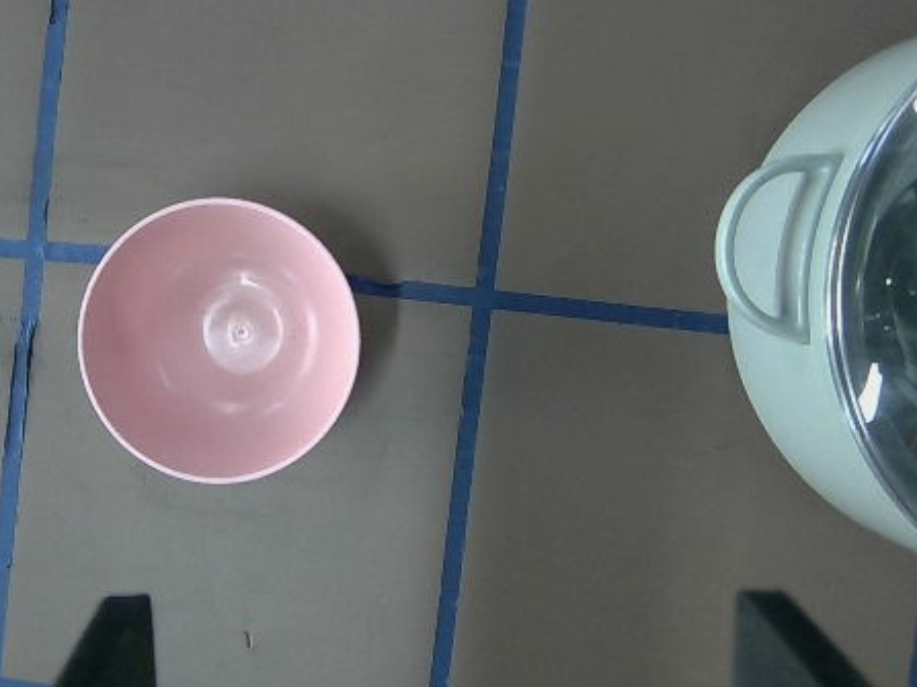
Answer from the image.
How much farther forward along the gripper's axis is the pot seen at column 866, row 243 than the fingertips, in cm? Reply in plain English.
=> The axial distance from the jaws to the pot seen at column 866, row 243 is 20.0 cm.
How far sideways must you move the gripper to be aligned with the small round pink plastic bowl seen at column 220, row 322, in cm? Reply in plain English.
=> In the left-right direction, the small round pink plastic bowl seen at column 220, row 322 is displaced from the claw by 8.8 cm to the left.
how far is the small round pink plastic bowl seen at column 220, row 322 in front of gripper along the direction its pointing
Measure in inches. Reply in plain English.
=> Measured along the approach axis, the fingertips are short of the small round pink plastic bowl seen at column 220, row 322 by 13.3 in.
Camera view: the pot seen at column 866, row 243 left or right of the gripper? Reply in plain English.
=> Aligning the TCP with the pot seen at column 866, row 243 requires a shift to the right.
